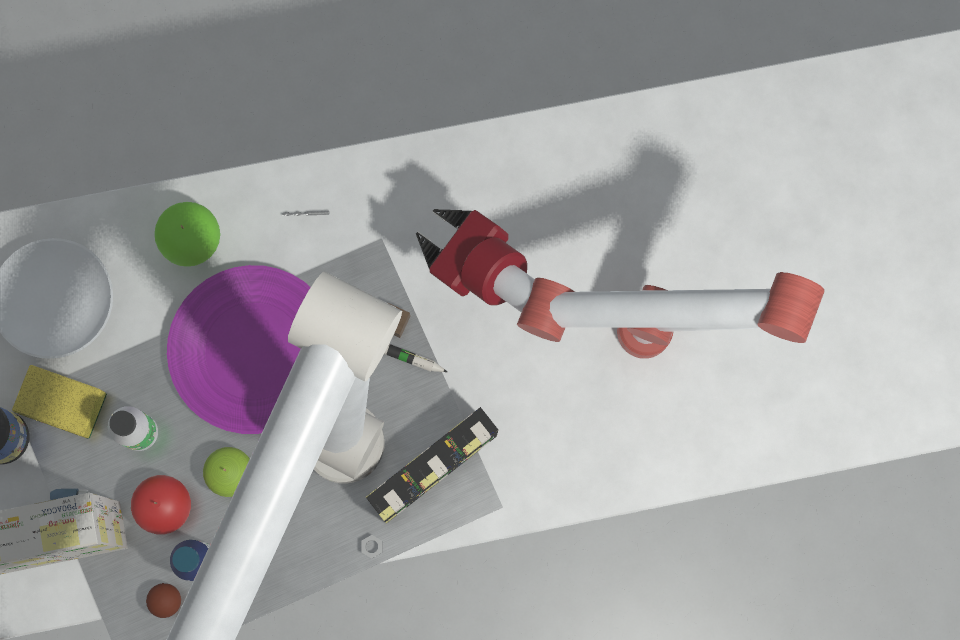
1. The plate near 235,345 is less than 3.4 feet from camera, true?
nope
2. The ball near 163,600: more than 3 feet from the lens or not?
yep
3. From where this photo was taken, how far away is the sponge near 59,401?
That's 7.1 feet.
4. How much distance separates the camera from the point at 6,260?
About 7.3 feet from the camera.
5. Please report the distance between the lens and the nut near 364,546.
Estimated at 7.1 feet.
